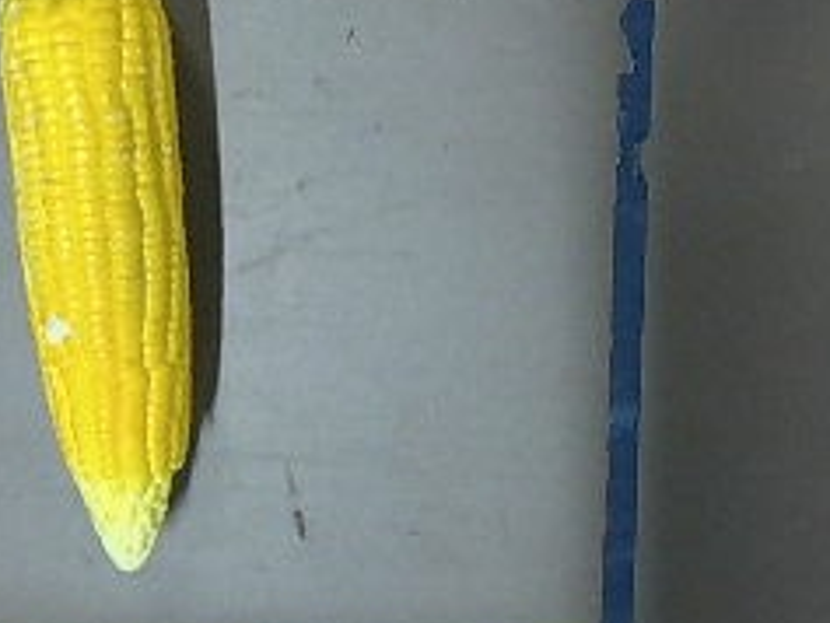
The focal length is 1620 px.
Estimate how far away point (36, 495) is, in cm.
52.3
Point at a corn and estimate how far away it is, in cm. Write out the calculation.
Position in the image: (92, 113)
Endpoints: (25, 273), (186, 259)
Size in pixels = √((186 - 25)² + (273 - 259)²) = 162 px
Physical size ≈ 4.5 cm
Depth = focal length × physical size / size in pixels = 1620 × 4.5 / 162 = 45.0 cm
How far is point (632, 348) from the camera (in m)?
0.509
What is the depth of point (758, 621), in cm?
52.3
